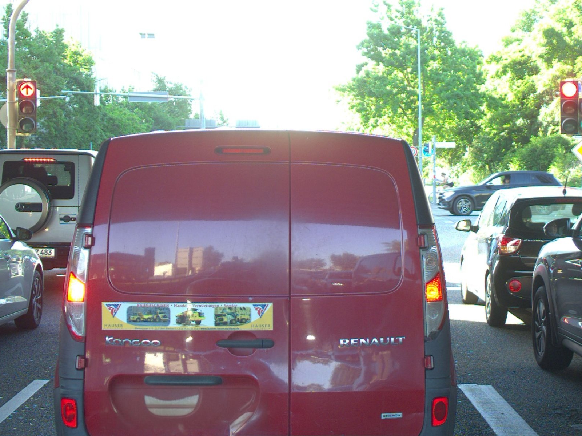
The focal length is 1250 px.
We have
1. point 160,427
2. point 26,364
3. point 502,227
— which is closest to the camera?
point 160,427

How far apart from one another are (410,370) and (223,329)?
2.57 ft

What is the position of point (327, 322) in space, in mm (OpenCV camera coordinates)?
(148, 422, 5083)

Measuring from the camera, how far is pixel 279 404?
5.10 metres

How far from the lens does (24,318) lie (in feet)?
39.2

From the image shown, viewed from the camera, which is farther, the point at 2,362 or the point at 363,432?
the point at 2,362

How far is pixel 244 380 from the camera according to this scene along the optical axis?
5.09 meters

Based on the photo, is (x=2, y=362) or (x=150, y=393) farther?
(x=2, y=362)

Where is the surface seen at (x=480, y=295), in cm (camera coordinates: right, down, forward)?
(233, 95, 1530)

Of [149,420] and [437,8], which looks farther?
[437,8]

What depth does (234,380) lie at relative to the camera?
506 cm

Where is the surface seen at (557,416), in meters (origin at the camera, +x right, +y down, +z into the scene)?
(1.79, 1.33, 8.39)

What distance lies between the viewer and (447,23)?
7248cm

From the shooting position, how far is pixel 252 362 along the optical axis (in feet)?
16.6

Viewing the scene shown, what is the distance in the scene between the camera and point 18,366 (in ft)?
34.7

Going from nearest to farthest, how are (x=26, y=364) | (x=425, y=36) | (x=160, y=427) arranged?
(x=160, y=427) → (x=26, y=364) → (x=425, y=36)

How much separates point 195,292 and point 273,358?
1.45ft

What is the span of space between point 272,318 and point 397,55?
71.7 meters

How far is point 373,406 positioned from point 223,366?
0.63 metres

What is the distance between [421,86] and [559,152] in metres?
9.97

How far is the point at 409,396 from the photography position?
202 inches

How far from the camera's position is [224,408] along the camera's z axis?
5114 mm

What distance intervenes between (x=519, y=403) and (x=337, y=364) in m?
4.07
